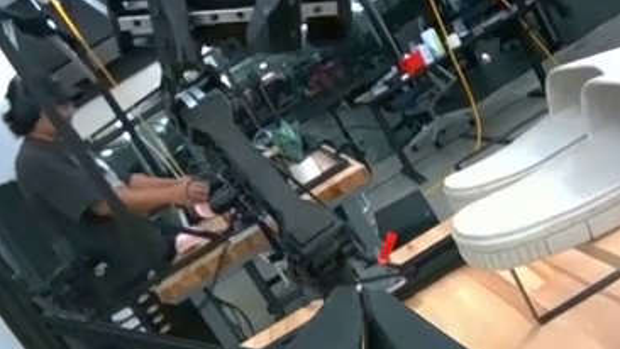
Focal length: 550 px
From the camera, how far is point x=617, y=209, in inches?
12.2 inches

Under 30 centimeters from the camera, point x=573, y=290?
no

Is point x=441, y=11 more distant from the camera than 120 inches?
yes

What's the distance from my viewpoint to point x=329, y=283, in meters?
0.732 meters

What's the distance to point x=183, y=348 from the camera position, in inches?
28.1 inches

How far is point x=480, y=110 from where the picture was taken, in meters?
4.652 meters

